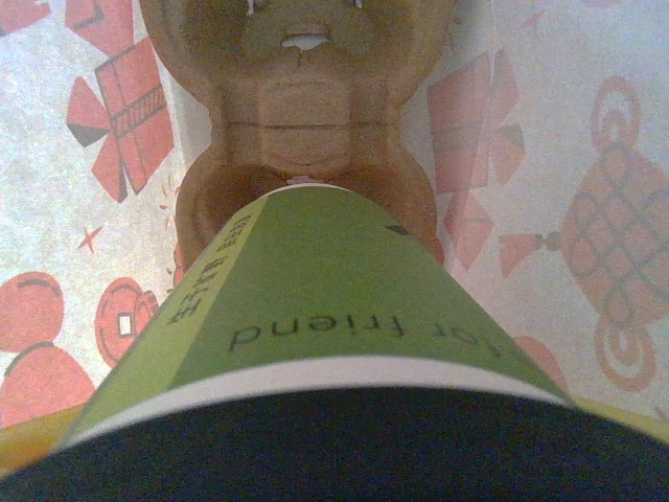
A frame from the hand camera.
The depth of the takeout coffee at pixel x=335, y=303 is 0.058 metres.
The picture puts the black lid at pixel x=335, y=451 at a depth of 0.040 metres.
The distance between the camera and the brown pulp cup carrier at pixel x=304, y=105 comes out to 0.157 metres.
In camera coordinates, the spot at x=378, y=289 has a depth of 0.063 metres.
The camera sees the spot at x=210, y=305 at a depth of 0.063 metres.
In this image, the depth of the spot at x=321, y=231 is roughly 0.081 metres.
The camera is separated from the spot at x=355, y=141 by 0.162 metres.
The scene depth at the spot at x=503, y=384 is 0.048 metres.
